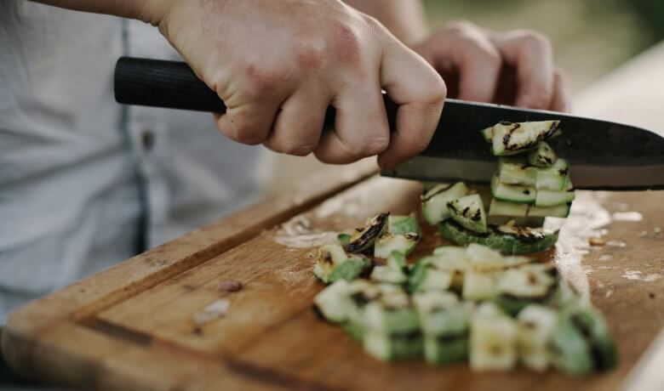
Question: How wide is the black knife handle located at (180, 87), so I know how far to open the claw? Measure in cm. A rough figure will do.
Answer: 2 cm

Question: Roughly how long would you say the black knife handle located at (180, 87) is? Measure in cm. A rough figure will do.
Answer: 12 cm

